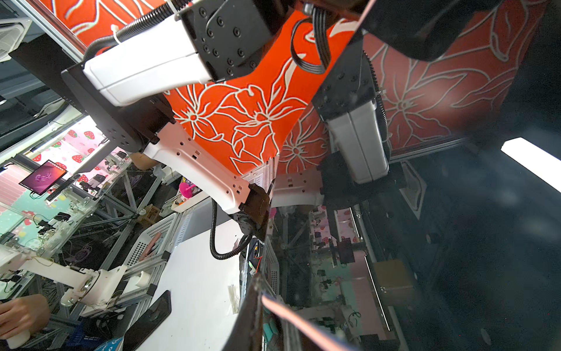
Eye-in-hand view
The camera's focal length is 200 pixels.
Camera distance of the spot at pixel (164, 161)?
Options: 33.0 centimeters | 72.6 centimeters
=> 33.0 centimeters
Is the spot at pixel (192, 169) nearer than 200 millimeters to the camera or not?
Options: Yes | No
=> No
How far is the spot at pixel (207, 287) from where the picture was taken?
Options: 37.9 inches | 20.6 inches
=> 20.6 inches
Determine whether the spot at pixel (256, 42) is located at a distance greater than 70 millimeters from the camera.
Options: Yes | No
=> Yes
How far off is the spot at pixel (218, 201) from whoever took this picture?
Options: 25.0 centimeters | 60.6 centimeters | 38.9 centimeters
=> 38.9 centimeters
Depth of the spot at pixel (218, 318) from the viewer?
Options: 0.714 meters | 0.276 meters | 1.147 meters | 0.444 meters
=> 0.444 meters
